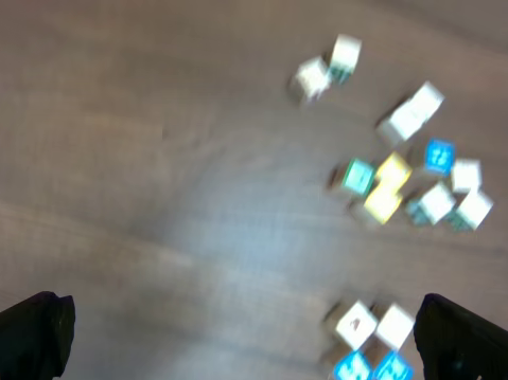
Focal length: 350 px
fingertip advance needed to reach the white acorn cube at pixel (396, 128) (mm)	309
the white acorn cube at pixel (396, 128) lateral position vs fingertips (mm)	186 to the right
